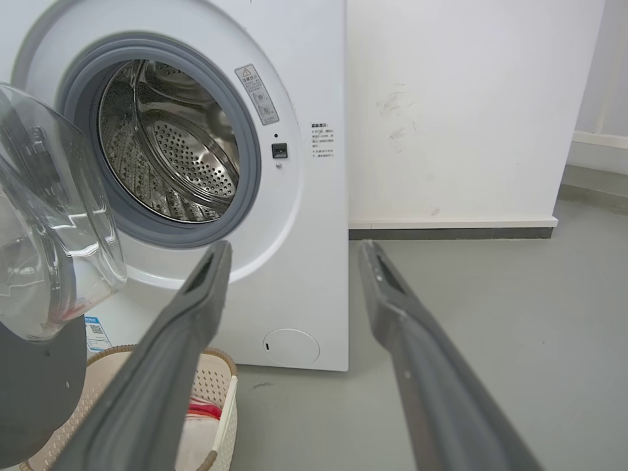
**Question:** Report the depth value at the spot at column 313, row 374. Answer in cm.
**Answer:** 70

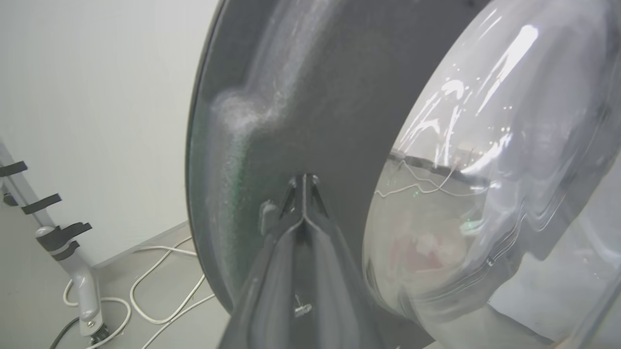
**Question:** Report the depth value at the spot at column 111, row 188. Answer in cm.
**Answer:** 72

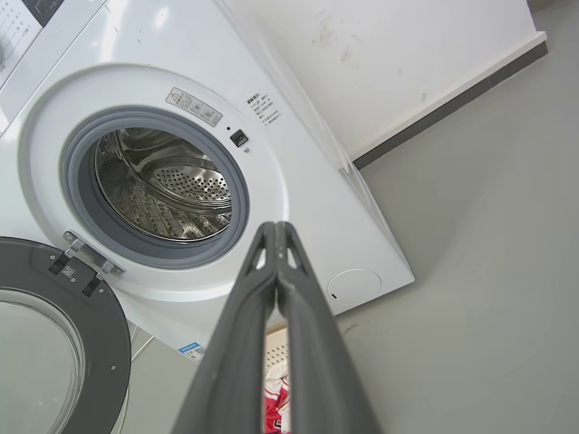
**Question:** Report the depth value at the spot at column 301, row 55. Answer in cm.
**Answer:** 92

